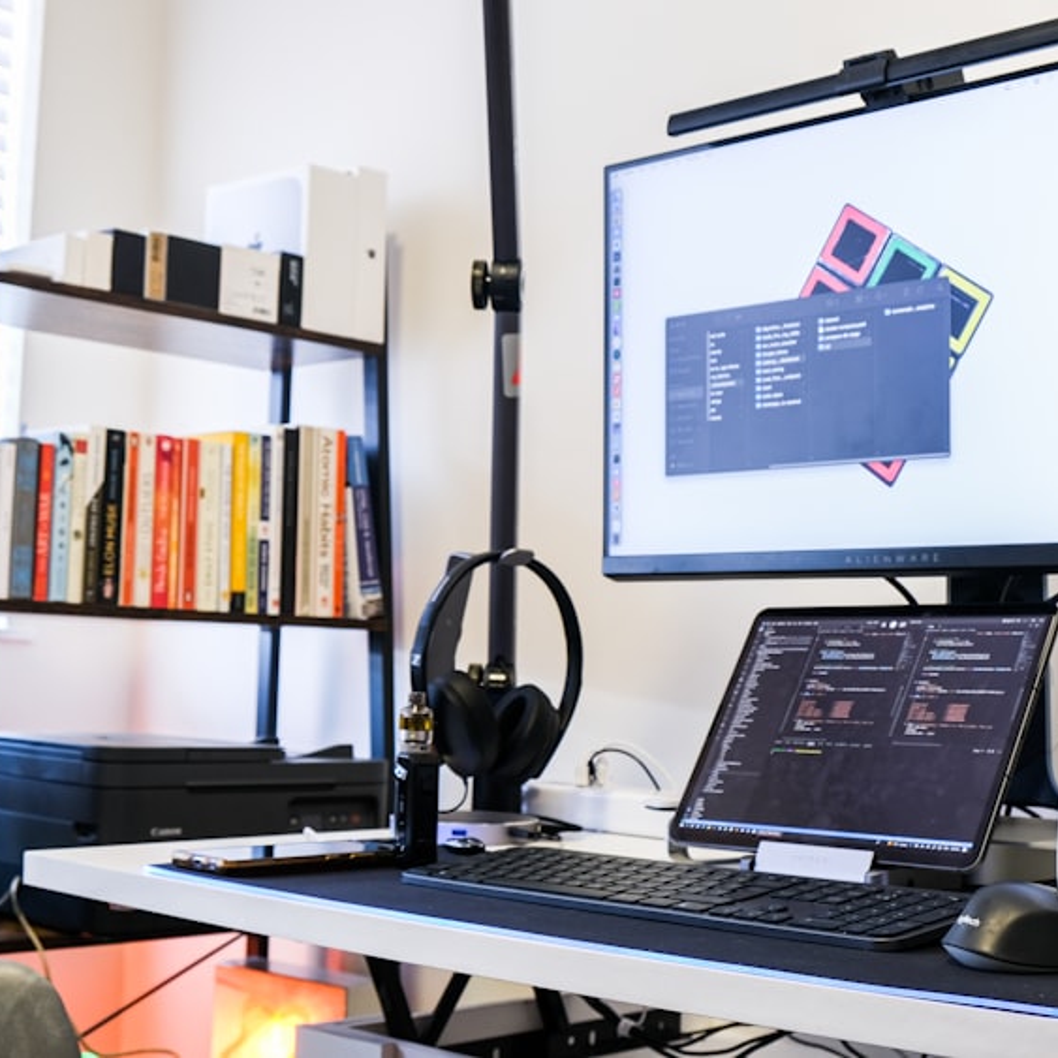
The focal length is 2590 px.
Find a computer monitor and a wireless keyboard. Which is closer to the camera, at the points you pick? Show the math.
Computer monitor: at (964, 331), depth ≈ 181.9 cm
Wireless keyboard: at (707, 897), depth ≈ 154.4 cm
Compare the depths: 154.4 < 181.9
Closer: wireless keyboard
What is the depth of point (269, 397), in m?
3.098
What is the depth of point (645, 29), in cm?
265.6
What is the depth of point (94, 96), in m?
3.301
